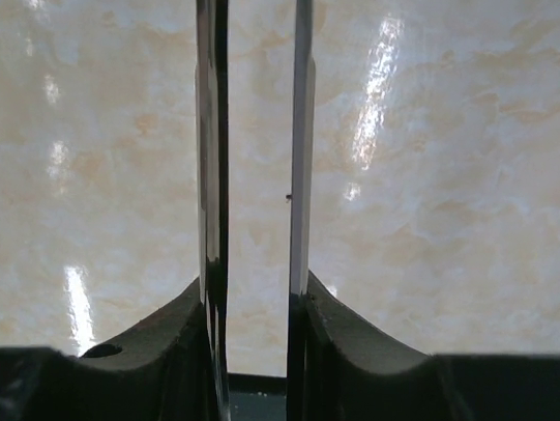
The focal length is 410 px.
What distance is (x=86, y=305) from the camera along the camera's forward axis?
30.5cm

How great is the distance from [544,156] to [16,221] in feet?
1.14

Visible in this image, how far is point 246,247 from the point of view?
0.926ft

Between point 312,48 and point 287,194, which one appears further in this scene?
point 287,194

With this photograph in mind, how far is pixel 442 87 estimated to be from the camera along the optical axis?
0.767 feet

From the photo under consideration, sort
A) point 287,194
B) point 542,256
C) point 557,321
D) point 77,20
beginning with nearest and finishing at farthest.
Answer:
point 77,20, point 287,194, point 542,256, point 557,321

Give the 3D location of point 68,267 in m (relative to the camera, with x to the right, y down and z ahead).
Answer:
(-0.153, 0.041, 0.287)

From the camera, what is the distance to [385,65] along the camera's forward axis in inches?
8.95

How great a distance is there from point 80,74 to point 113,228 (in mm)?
101

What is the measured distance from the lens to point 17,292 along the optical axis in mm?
298

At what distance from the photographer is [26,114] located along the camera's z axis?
0.23 m

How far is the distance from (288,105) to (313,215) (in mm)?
75

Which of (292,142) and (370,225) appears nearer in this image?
(292,142)

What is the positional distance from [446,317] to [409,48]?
0.20 m

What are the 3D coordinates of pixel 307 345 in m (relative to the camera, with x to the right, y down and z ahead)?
(0.006, 0.029, 0.087)

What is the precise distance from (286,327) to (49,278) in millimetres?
182

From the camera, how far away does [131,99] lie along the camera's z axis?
0.762ft

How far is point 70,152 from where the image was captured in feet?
0.81

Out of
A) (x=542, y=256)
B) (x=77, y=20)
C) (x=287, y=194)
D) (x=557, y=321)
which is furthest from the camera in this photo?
(x=557, y=321)

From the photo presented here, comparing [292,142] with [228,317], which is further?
[228,317]

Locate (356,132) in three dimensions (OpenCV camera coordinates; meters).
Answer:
(0.046, -0.047, 0.245)

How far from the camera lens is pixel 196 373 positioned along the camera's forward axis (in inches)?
2.98

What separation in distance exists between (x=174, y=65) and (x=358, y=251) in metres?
0.17
